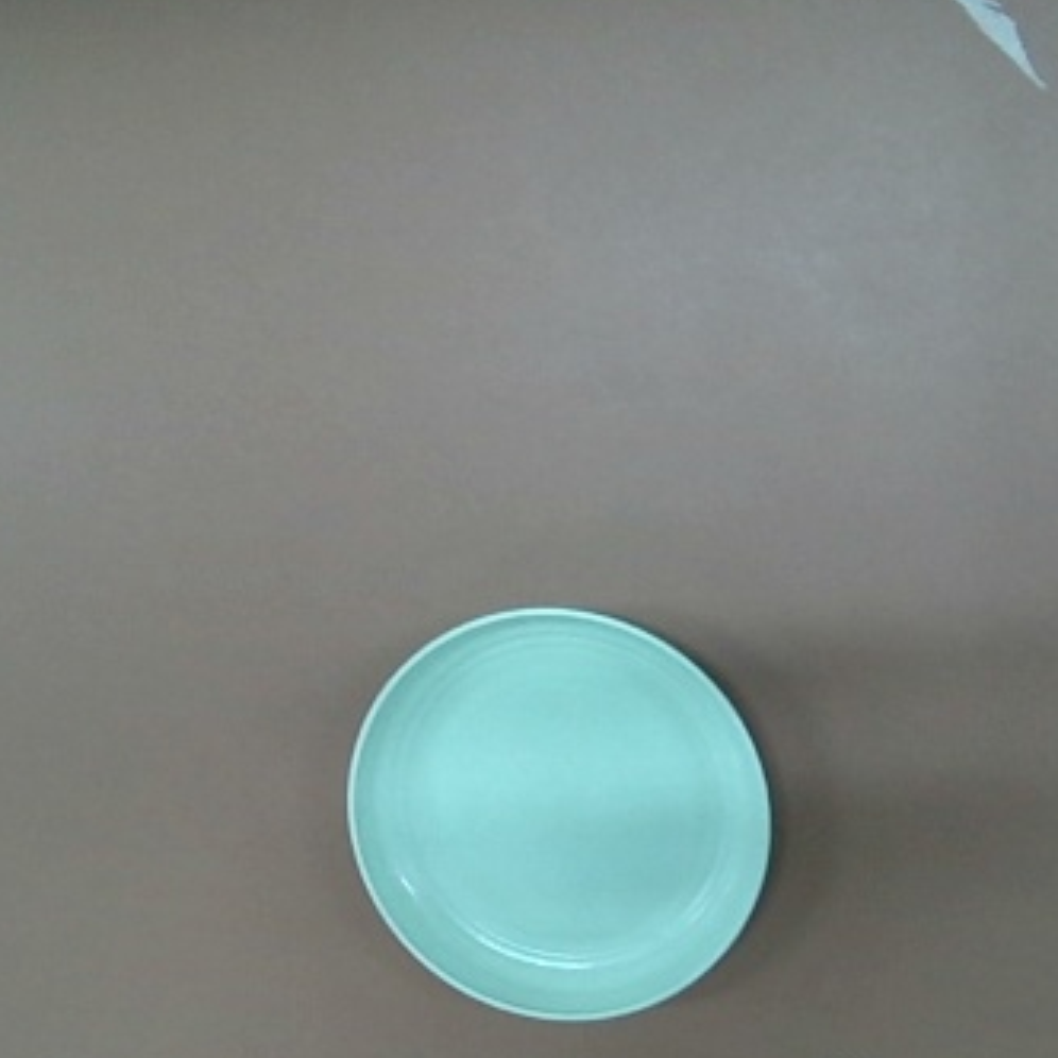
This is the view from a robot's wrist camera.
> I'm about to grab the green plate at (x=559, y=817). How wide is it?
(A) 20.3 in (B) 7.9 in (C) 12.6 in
B
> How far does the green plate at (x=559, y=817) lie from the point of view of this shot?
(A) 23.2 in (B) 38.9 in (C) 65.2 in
A
